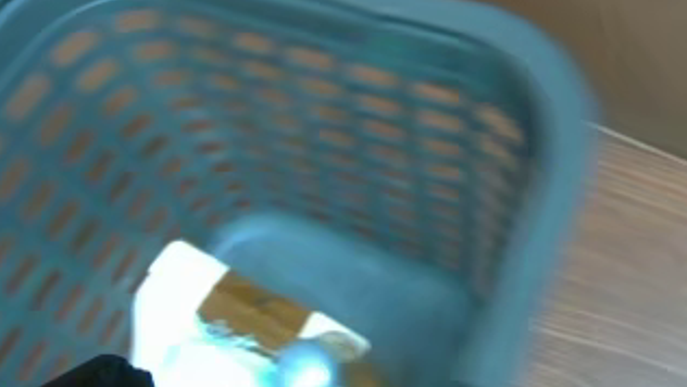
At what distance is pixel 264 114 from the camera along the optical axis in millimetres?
436

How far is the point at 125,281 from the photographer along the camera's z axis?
1.632 feet

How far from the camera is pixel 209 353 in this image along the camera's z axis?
46.7cm

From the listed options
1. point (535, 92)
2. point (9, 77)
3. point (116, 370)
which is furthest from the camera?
point (9, 77)

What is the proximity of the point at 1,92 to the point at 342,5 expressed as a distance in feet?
0.581

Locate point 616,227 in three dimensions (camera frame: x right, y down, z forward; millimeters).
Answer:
(216, 27, 536)

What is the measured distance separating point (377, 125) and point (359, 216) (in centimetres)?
12.2

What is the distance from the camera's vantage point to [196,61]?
419mm

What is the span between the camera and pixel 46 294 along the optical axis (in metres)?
0.443

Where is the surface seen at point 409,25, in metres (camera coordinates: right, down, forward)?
(0.030, -0.076, 0.314)

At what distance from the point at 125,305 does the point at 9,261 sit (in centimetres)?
10.4

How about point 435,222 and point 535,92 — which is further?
point 435,222

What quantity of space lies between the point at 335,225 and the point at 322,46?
0.665 ft

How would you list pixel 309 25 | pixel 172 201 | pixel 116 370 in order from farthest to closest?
pixel 172 201, pixel 309 25, pixel 116 370

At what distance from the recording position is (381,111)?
37.6 cm

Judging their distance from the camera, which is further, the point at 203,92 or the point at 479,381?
the point at 203,92

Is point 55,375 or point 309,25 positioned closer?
point 309,25

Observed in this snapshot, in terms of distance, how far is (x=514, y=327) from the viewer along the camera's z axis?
23.7 cm

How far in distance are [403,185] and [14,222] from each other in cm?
21.2

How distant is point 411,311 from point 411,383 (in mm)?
50

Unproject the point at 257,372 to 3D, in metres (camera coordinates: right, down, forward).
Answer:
(-0.051, 0.111, 0.465)

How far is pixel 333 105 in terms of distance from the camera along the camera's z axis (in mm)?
395

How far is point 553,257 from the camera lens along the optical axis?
9.72 inches
